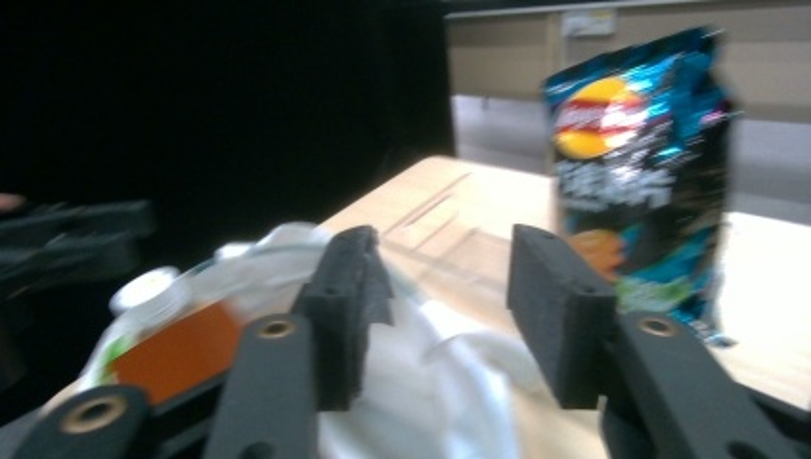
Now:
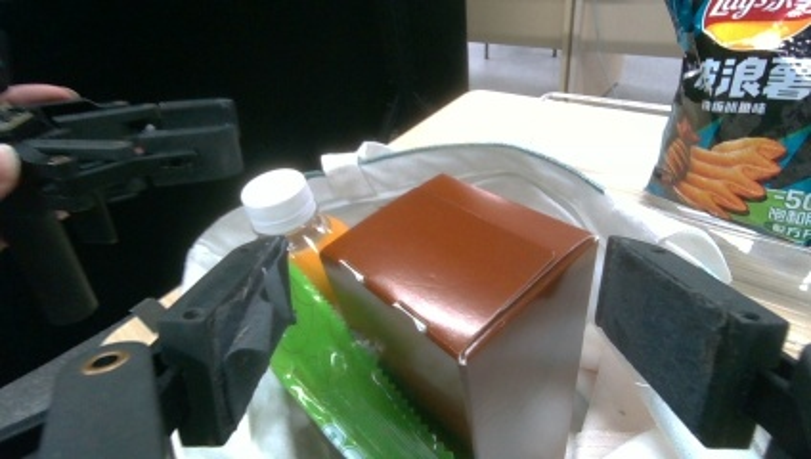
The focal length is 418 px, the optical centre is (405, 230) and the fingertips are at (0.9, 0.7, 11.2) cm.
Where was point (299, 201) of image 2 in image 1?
[164, 300]
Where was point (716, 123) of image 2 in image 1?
[574, 215]
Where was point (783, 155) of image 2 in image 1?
[625, 247]
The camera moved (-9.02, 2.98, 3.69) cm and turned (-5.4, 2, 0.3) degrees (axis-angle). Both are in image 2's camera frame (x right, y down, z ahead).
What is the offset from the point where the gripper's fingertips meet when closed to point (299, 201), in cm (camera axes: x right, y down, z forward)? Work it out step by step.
Match in image 1: (164, 300)
Lens distortion: small
With the camera's turn undone = (164, 300) rotated by (5.4, -2, -0.3) degrees = (147, 262)
Parallax in x = 147 − 299 = -152 px
Pixels from centre = 147 − 405 = -258 px
Depth = (focal length × move right − pixels from centre × move ahead) / parallax = (418 × (-9.02) − (-258) × 3.69) / (-152) = (-3770.36 − (-952.02)) / (-152) = -2818.34 / (-152) = 18.5 cm
Right of the camera = (x − centre x) × depth / focal length = (299 − 405) × 18.5 / 418 = -4.7 cm
Down from the camera = (y − centre y) × depth / focal length = (201 − 230) × 18.5 / 418 = -1.3 cm
From the fingertips = (right, down, depth) − fingertips = (-4.7, -1.3, 18.5) − (0.9, 0.7, 11.2) = (-5.6, -2.0, 7.3) cm
Between the fingers? no
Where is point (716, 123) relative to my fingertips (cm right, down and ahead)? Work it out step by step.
Match in image 1: (574, 215)
Lens distortion: small
With the camera's turn undone = (574, 215) rotated by (5.4, -2, -0.3) degrees = (558, 175)
Parallax in x = 558 − 716 = -158 px
Pixels from centre = 558 − 405 = 153 px
Depth = (focal length × move right − pixels from centre × move ahead) / parallax = (418 × (-9.02) − 153 × 3.69) / (-158) = (-3770.36 − 564.57) / (-158) = -4334.93 / (-158) = 27.4 cm
Right of the camera ≈ 20.6 cm
Down from the camera ≈ -7.1 cm
From the fingertips = (right, down, depth) − fingertips = (20.6, -7.1, 27.4) − (0.9, 0.7, 11.2) = (19.7, -7.8, 16.2) cm
Between the fingers? no
